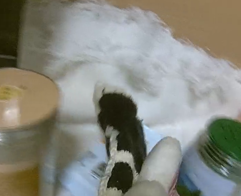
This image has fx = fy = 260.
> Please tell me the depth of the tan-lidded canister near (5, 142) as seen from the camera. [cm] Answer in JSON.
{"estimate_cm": 13.2}
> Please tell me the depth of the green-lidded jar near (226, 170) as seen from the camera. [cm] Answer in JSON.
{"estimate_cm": 19.2}
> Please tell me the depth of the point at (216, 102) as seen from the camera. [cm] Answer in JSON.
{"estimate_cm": 36.2}
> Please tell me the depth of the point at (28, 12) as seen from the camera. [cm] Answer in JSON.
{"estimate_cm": 26.9}
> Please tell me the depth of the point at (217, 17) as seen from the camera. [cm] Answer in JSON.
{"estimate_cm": 34.7}
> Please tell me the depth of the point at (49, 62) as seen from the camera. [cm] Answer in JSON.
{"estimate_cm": 27.5}
